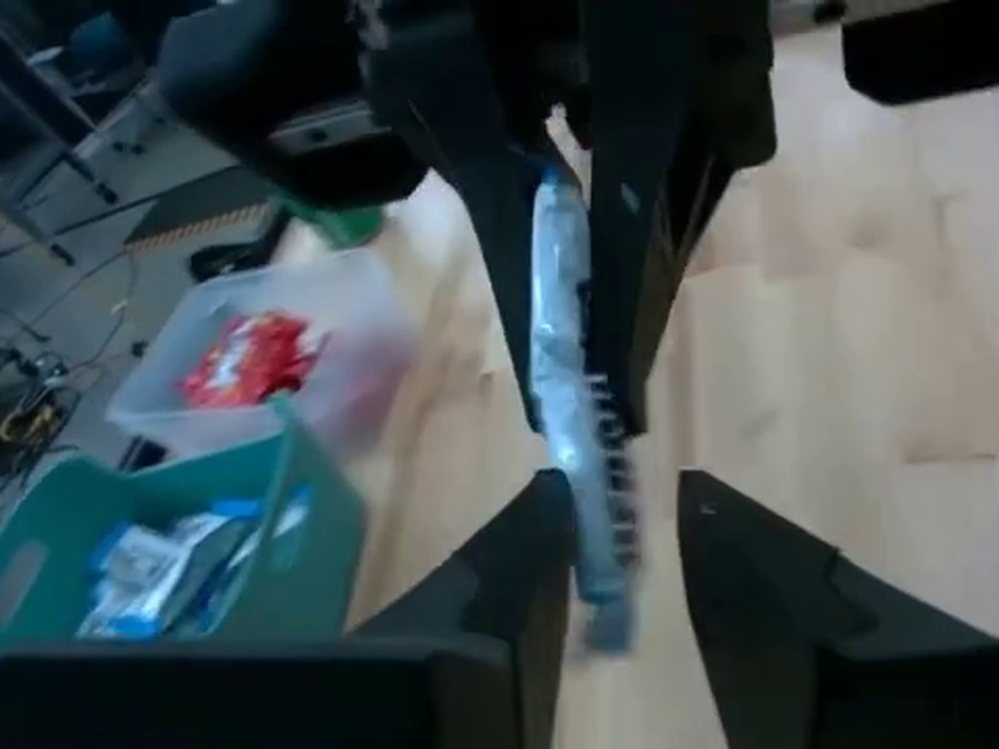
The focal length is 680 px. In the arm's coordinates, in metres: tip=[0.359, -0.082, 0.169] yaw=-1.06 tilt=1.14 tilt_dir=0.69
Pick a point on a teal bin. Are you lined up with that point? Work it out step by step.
Teal bin: pixel (19, 606)
Spot straight below the gripper: (629, 503)
Gap right in the picture: about -0.387 m
Gap up in the picture: about 0.100 m, ignoring height (the point only appears below the landing spot because of the viewpoint)
Picture right, in the arm's axes = (cos(yaw), sin(yaw)) = (cos(-1.06), sin(-1.06)) = (0.489, -0.872)
Picture up, in the arm's axes = (-sin(yaw), cos(yaw)) = (0.872, 0.489)
Move = gap right * picture right + gap up * picture up = -0.387 * (0.489, -0.872) + 0.100 * (0.872, 0.489) = (-0.102, 0.386) m
New position = tip + move = (0.359, -0.082) + (-0.102, 0.386) = (0.257, 0.304) m
Distance to move = sqrt((-0.102)^2 + 0.386^2) = 0.399 m
Lined up (within 0.02 m)? 0.399 >= 0.02, so no
